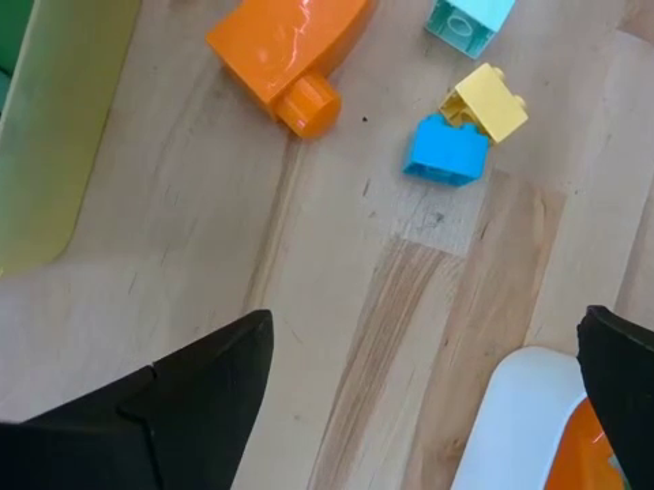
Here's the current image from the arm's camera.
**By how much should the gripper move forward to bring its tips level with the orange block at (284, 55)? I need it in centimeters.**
10.3 cm

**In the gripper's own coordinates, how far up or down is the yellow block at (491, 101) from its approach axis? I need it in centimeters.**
up 5.0 cm

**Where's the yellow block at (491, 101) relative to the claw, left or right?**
right

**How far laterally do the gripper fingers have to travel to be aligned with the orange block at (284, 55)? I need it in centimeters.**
left 5.2 cm

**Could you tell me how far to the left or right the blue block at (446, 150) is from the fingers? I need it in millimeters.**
right 17 mm

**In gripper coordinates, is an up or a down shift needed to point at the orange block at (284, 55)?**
up

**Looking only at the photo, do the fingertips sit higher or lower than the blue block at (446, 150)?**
lower

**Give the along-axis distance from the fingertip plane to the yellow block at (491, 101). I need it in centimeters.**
10.8 cm

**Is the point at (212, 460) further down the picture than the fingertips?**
yes

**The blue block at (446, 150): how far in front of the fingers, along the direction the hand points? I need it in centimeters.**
9.9 cm

